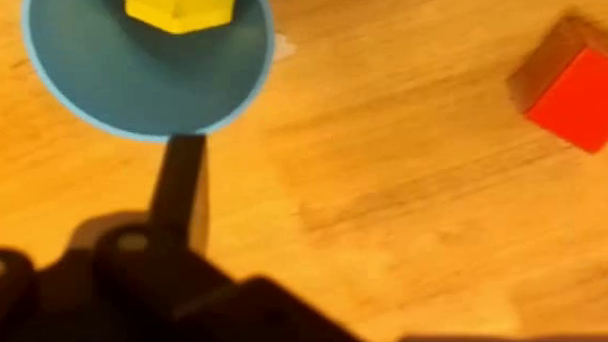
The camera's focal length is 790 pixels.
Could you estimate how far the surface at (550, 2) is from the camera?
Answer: about 12.6 inches
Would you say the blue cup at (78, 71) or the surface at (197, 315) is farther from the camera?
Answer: the blue cup at (78, 71)
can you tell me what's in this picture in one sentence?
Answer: a dark gripper reaches toward a blue cup with a yellow object in it, and a red block sits off to the right on a wooden surface.
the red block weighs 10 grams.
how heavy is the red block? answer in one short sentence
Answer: it weighs 10 grams.
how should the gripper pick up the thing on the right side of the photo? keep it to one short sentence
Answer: line the jaws up with two opposite sides of it and close them gently.
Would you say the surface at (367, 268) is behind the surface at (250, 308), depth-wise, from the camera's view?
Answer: yep
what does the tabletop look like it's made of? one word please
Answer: wood
